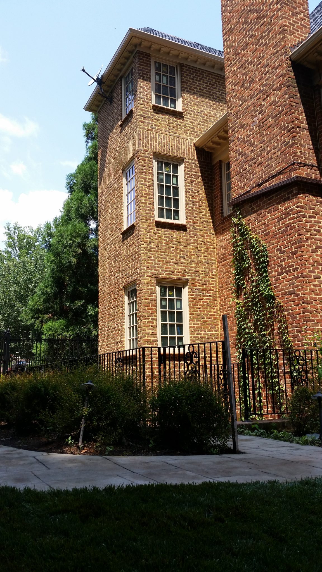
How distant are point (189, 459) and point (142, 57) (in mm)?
11640

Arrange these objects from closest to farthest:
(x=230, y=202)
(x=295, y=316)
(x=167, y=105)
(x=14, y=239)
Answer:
(x=295, y=316), (x=230, y=202), (x=167, y=105), (x=14, y=239)

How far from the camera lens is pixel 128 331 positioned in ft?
44.1

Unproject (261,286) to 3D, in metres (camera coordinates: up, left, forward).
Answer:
(-0.01, -2.18, 10.39)

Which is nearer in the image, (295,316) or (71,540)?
(71,540)

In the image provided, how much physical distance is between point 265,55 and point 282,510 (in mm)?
10236

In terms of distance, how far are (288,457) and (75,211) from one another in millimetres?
19691

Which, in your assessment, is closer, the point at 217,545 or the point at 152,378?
the point at 217,545

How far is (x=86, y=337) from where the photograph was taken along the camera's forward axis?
848 inches

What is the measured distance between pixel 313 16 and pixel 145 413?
12.4m

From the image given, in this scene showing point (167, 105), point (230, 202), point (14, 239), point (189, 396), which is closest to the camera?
point (189, 396)

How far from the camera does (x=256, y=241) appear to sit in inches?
423

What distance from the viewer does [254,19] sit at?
11.4 m

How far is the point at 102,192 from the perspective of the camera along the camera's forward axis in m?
16.5

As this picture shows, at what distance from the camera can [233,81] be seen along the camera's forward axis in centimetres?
1210

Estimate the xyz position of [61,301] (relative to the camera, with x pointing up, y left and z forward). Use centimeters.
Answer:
(-75, 469, 2256)

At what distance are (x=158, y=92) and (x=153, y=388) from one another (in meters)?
9.41

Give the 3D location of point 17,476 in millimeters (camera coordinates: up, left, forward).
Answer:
(-1853, 1390, 4625)

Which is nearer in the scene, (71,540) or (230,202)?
(71,540)

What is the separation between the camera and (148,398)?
703 cm

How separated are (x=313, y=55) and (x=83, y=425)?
8.60 meters

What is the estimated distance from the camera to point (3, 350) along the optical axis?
47.2 ft

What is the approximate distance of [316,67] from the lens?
33.3 ft
